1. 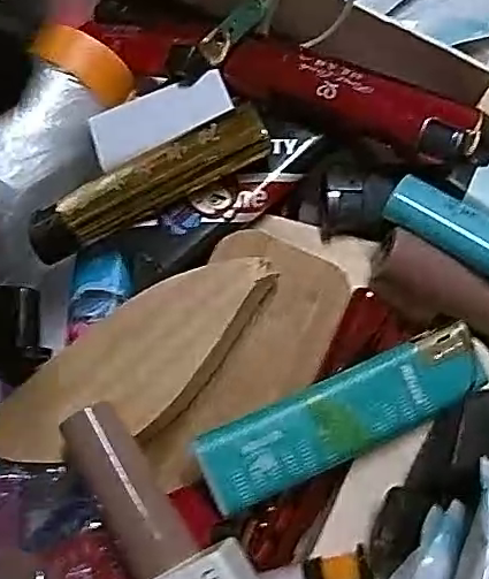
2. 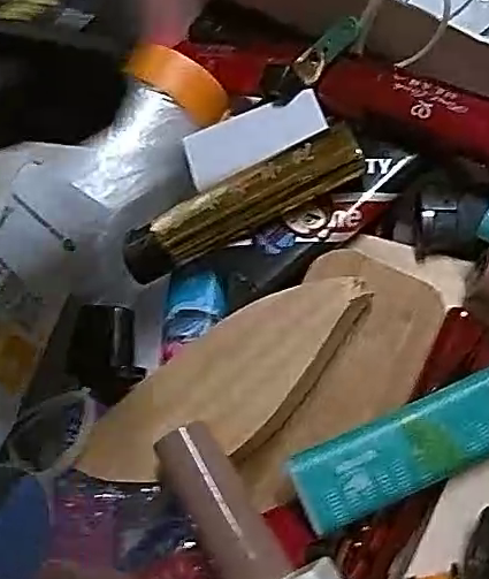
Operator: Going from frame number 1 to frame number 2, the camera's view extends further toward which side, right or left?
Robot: left
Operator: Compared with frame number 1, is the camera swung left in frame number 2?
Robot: yes
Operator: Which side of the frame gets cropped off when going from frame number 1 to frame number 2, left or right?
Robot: right
